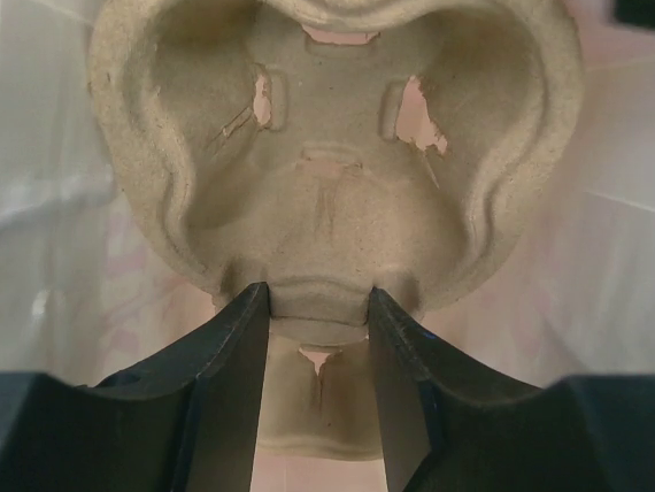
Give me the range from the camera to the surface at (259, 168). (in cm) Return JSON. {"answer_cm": 15.5}
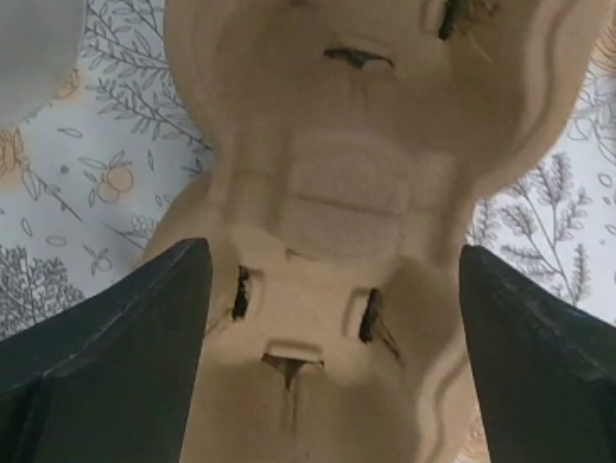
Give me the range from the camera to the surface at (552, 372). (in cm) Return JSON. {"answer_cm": 8.4}
